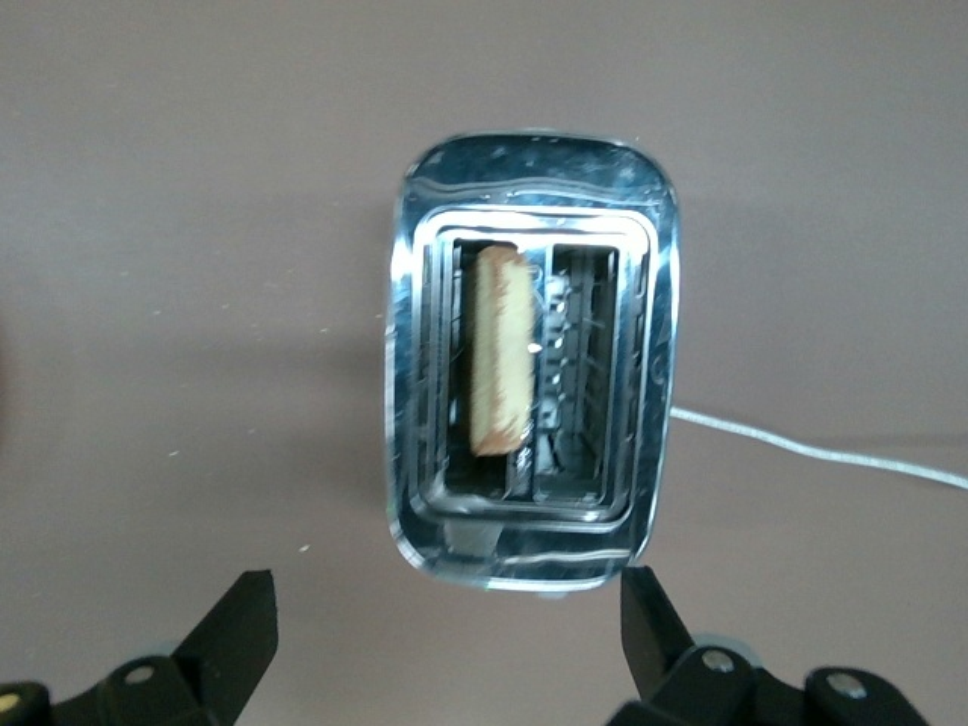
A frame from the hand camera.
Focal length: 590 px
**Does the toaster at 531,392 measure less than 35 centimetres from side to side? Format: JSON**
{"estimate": true}

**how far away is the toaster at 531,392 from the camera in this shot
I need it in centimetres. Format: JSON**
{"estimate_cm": 29.9}

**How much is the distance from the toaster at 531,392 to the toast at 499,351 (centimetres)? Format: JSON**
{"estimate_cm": 2.9}

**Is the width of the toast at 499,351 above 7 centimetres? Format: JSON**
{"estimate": false}

